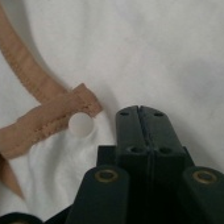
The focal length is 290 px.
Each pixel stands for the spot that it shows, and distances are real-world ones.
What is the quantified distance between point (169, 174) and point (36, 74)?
0.275 ft

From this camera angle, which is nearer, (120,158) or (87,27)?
(120,158)

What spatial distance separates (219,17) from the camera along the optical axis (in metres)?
0.13

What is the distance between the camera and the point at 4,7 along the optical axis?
16.3cm

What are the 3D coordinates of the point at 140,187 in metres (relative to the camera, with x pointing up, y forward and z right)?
(-0.020, 0.077, 0.008)

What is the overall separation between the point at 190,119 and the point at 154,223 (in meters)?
0.05

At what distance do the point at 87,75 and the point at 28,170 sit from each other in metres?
0.05

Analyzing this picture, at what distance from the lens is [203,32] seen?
127mm

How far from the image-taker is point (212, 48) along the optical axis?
123 mm

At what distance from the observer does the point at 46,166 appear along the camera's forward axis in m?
0.10

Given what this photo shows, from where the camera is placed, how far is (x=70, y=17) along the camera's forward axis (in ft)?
0.50

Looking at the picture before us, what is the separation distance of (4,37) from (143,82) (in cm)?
7.4

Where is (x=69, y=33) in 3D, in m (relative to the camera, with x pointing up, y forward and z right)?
(0.041, 0.148, -0.022)

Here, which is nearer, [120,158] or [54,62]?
[120,158]

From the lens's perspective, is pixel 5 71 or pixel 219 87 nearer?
pixel 219 87

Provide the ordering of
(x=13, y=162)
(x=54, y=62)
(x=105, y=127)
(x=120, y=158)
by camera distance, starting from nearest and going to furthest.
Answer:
(x=120, y=158) < (x=105, y=127) < (x=13, y=162) < (x=54, y=62)

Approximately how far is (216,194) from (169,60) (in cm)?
7.5

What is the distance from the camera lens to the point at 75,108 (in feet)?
0.38

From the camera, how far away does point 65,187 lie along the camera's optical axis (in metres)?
0.09

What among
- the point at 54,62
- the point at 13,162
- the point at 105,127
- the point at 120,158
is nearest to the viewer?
the point at 120,158

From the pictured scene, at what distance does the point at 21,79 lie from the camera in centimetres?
13.4

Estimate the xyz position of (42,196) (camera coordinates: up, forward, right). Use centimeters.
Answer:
(-2.7, 9.2, -2.2)
